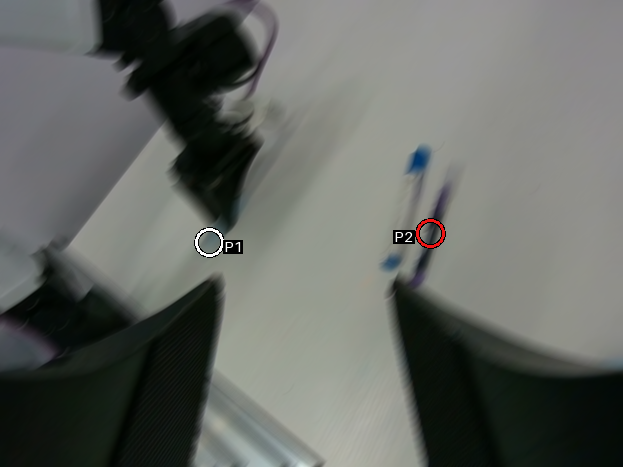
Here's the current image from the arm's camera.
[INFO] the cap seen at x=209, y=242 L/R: Left
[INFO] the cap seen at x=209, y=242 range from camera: 20.3 inches
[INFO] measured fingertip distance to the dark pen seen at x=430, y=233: 10.3 inches
